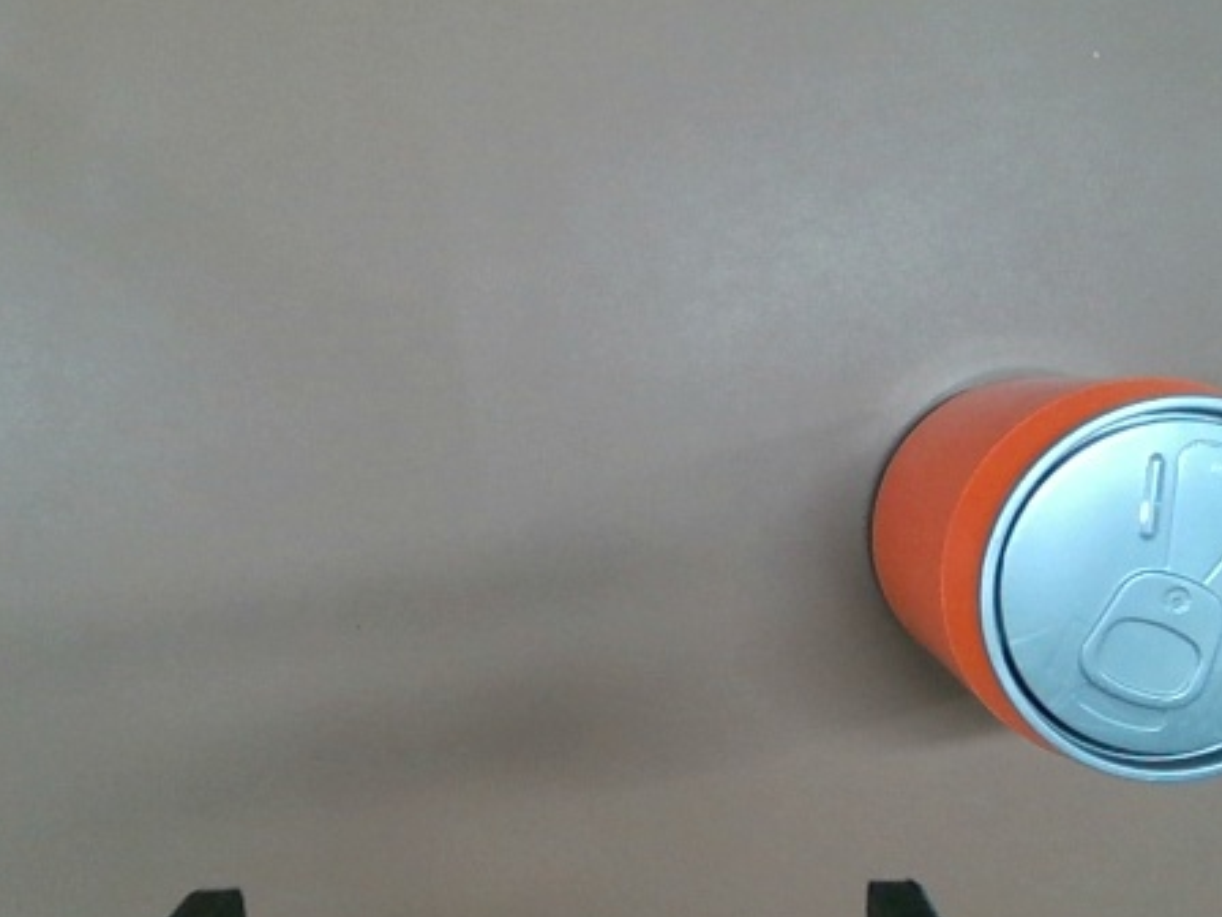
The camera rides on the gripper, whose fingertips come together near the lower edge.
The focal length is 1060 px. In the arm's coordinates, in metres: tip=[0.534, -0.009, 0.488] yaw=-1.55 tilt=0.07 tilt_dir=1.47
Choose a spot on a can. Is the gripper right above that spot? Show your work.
Can: at (1133, 560)
Spot straight below the gripper: (662, 526)
Offset right in the picture ≈ 0.205 m
Offset up in the picture ≈ 0.009 m (measured parallel to the ground, though from here the point appears below the landing spot)
Picture right, in the arm's axes = (cos(yaw), sin(yaw)) = (cos(-1.55), sin(-1.55)) = (0.021, -1.000)
Picture up, in the arm's axes = (-sin(yaw), cos(yaw)) = (1.000, 0.021)
Move = offset right × picture right + offset up × picture up = 0.205 × (0.021, -1.000) + 0.009 × (1.000, 0.021) = (0.013, -0.205) m
New position = tip + move = (0.534, -0.009) + (0.013, -0.205) = (0.547, -0.214) m
Distance to move = √(0.013² + (-0.205)²) = 0.205 m
Lined up (within 0.02 m)? 0.205 ≥ 0.02, so no
